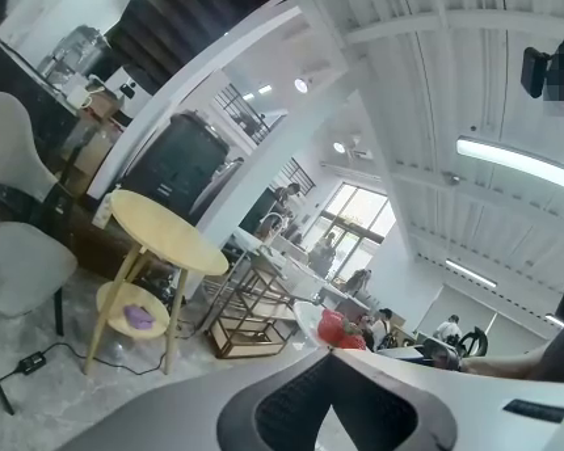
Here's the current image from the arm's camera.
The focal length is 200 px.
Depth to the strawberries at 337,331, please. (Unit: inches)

around 7.9 inches

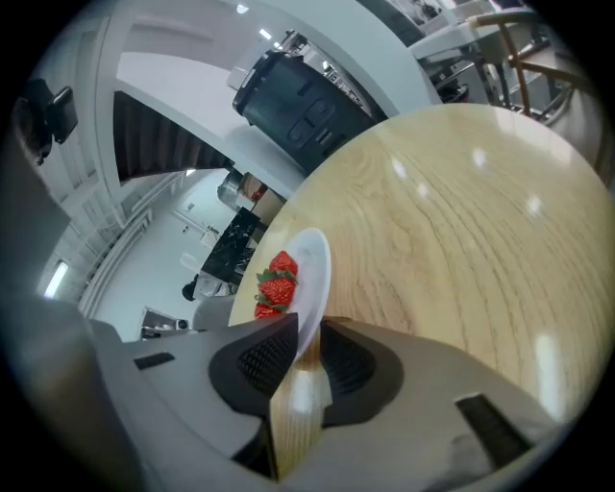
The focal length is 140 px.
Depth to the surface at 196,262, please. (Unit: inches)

around 42.0 inches

